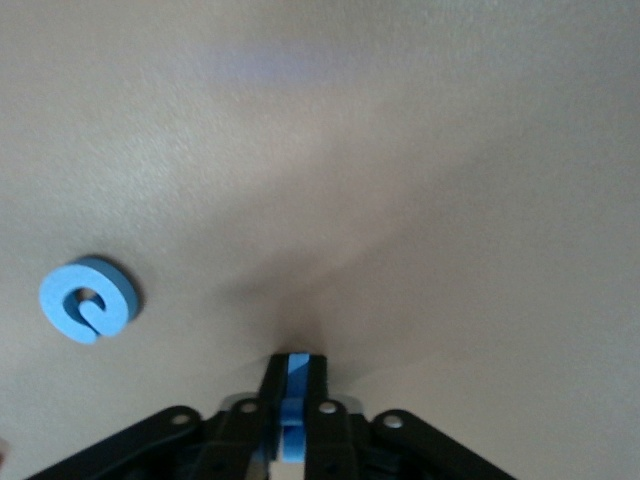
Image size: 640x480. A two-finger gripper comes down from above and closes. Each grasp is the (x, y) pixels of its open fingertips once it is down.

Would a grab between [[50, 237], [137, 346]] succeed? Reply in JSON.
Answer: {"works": true}

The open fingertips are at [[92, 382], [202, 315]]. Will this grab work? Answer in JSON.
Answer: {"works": false, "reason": "misses"}

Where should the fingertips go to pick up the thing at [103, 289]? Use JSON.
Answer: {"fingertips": [[35, 244], [144, 344]]}

